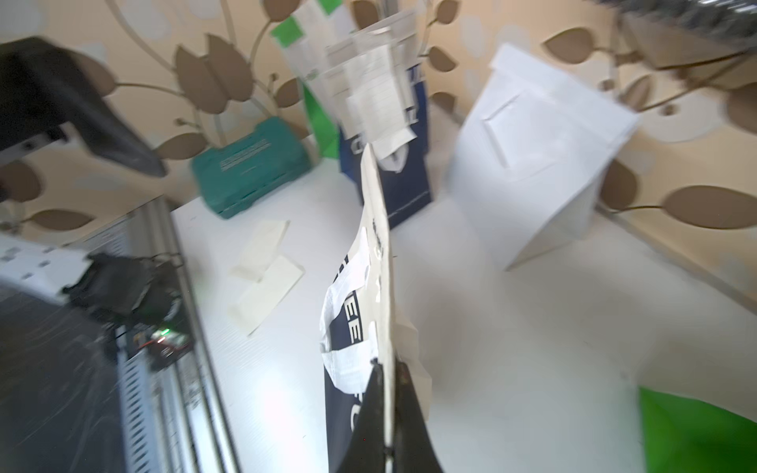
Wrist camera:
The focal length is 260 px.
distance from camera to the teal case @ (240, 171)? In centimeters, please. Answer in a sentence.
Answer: The z-distance from the camera to the teal case @ (240, 171) is 61.4 centimeters.
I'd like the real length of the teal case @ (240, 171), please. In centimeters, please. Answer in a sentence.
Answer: The estimate for the length of the teal case @ (240, 171) is 24.5 centimeters.
